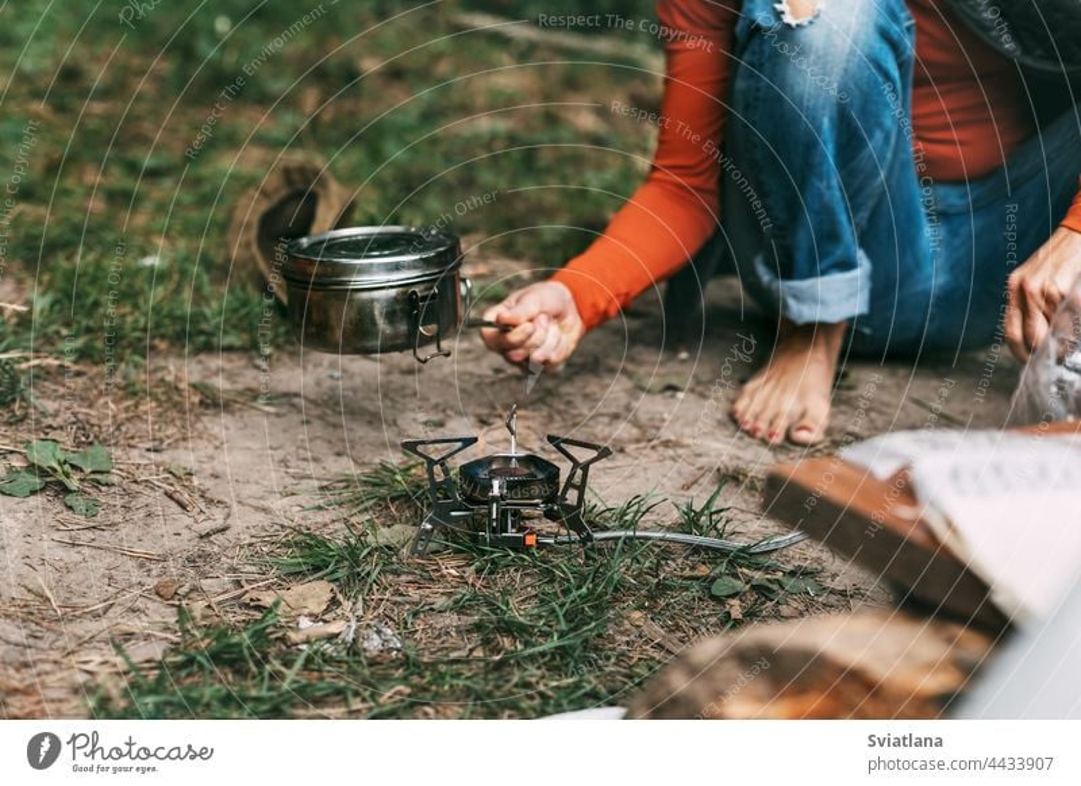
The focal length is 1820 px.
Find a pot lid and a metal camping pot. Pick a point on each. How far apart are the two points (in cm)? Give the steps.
Pot lid: pixel (372, 257), depth ≈ 176.3 cm
Metal camping pot: pixel (374, 289), depth ≈ 176.0 cm
Offset in the image plane ≈ 3.2 cm
Depth offset = 176.3 - 176.0 = 0.3 cm
Total distance = √(offset in the image plane² + depth offset²) = √(3.2² + 0.3²) = 3.2 cm
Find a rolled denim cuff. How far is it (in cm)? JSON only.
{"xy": [819, 293], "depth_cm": 205.8}
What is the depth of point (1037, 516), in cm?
150.2
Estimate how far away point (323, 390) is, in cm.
214.2
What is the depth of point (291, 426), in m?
2.042
